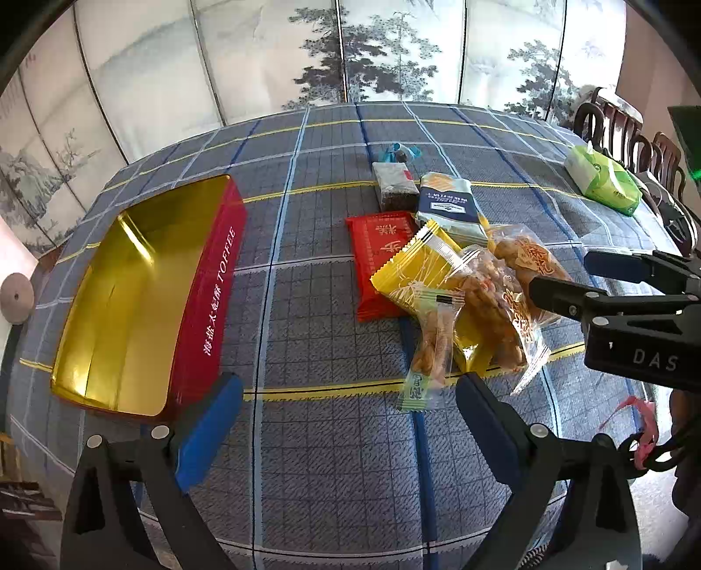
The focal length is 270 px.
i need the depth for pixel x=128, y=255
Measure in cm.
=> Pixel x=128, y=255 sits about 25.1 centimetres away.
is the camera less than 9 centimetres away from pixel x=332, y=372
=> No
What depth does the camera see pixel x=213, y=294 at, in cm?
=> I'd say 18.0 centimetres.
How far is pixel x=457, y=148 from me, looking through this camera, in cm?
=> Roughly 33.3 centimetres.
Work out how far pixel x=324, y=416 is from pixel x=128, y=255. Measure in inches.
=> I'd say 12.0 inches.
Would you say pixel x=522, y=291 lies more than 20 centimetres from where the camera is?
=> No
